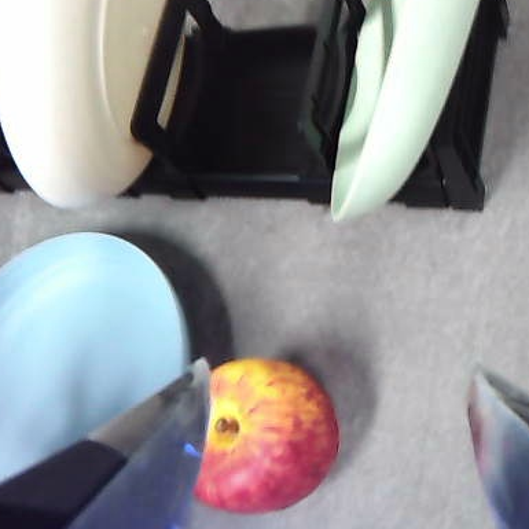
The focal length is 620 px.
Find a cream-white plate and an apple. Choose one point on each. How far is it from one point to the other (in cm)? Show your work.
Cream-white plate: pixel (76, 59), depth ≈ 26.2 cm
Apple: pixel (264, 433), depth ≈ 26.5 cm
Difference in the image plane ≈ 17.7 cm
Depth difference = 26.5 - 26.2 = 0.3 cm
Distance = √(difference in the image plane² + depth difference²) = √(17.7² + 0.3²) = 17.7 cm
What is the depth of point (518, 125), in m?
0.34
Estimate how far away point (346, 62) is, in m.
0.34
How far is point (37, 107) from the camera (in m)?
0.26
